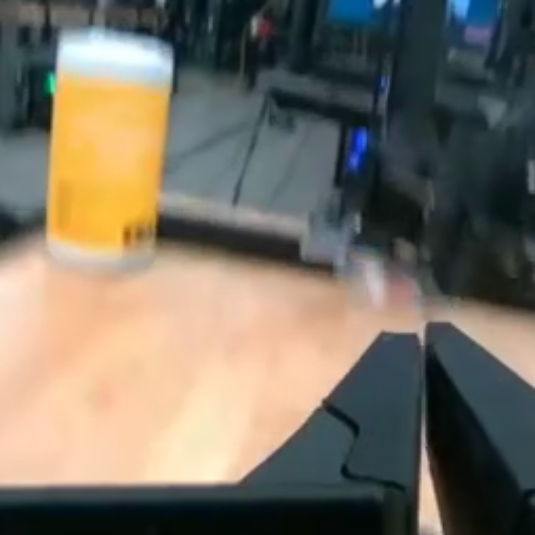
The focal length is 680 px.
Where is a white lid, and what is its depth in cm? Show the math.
Position in the image: (127, 57)
Opposite edges: (60, 47), (172, 63)
Size in pixels = sqrt((172 - 60)^2 + (63 - 47)^2) = 113 px
True size ≈ 10.1 cm
Distance = focal length * true size / size in pixels = 680 * 10.1 / 113 = 60.8 cm
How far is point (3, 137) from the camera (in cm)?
450.8
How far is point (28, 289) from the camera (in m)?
0.598
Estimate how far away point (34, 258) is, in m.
0.664
